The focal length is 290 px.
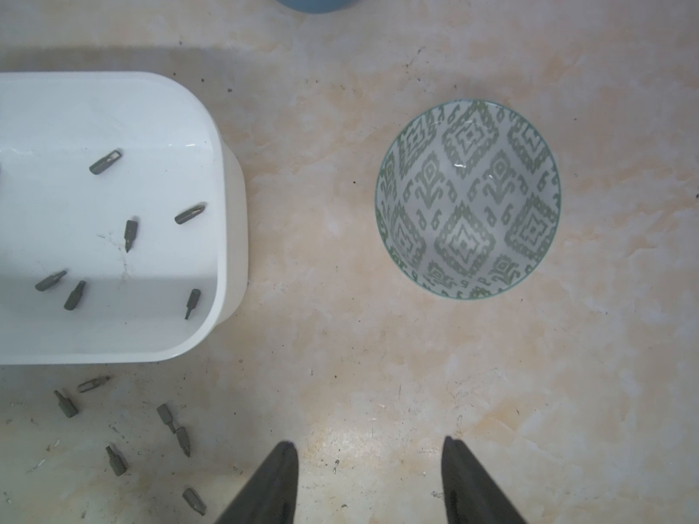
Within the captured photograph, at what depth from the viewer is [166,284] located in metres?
0.254

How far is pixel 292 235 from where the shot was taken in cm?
24.7

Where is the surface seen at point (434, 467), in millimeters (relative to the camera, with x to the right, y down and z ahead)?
(72, 162, 238)

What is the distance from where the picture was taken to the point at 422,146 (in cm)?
20.7

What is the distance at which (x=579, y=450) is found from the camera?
0.228 meters

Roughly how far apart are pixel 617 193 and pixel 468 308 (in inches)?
5.88

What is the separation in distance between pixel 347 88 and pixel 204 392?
0.863 feet

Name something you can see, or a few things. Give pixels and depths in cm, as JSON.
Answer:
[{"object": "desktop", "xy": [365, 363], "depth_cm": 24.2}, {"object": "storage box", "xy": [231, 254], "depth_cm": 19.7}]

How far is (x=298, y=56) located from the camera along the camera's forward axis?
9.72 inches

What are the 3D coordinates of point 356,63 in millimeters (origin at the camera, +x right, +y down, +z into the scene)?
(7, -149, 243)

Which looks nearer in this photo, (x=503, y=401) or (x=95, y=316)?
(x=503, y=401)

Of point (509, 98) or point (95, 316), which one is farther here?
point (95, 316)

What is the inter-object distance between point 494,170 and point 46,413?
0.412m

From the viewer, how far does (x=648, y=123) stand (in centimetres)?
22.3

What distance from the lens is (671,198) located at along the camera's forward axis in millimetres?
222

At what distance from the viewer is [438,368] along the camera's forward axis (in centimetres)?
23.7

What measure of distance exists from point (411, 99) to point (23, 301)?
355 mm
